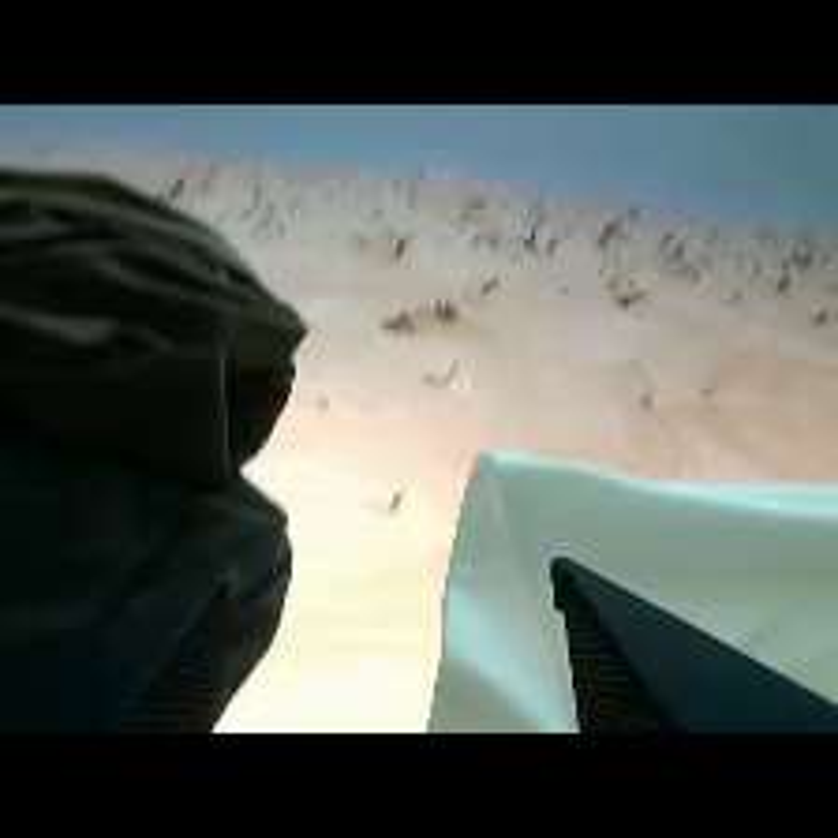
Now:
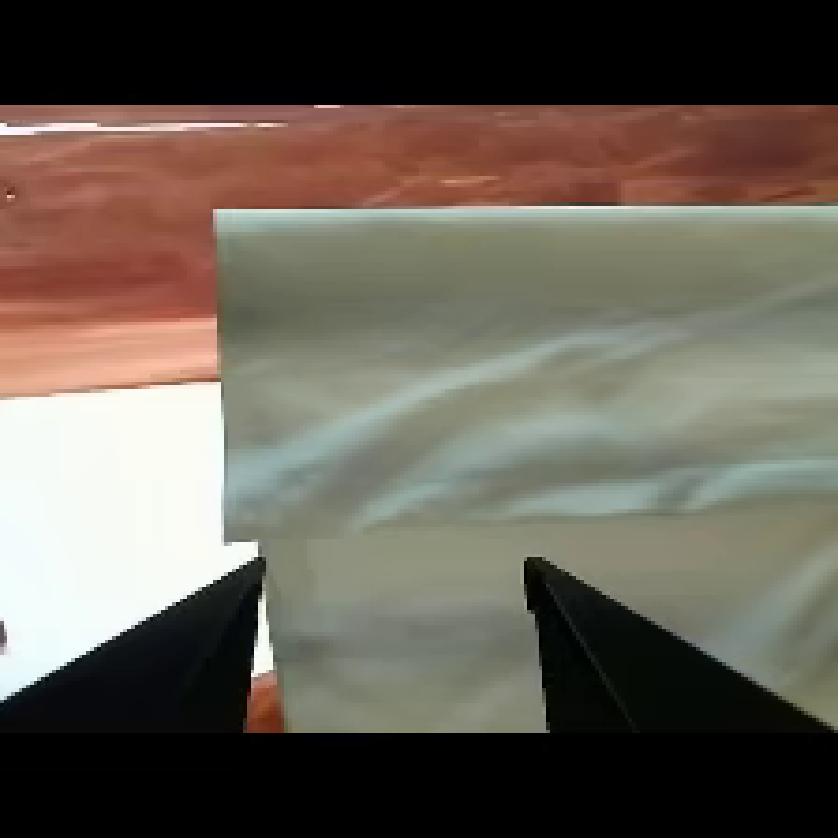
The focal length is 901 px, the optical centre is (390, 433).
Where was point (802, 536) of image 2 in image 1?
out of view
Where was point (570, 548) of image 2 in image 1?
out of view
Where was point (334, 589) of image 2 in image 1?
out of view
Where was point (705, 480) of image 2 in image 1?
out of view
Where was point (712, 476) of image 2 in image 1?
out of view
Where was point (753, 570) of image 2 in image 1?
out of view
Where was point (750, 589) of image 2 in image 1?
out of view
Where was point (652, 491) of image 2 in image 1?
out of view
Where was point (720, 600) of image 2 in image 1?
out of view
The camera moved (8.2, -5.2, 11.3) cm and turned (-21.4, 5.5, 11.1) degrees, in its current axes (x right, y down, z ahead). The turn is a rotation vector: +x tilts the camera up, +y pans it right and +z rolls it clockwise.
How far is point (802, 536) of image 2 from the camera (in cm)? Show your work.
Same point in image 1: out of view, so can't triangulate
Depth by eye ≈ 41.7 cm
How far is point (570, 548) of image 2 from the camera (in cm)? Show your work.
Same point in image 1: out of view, so can't triangulate
Depth by eye ≈ 40.7 cm
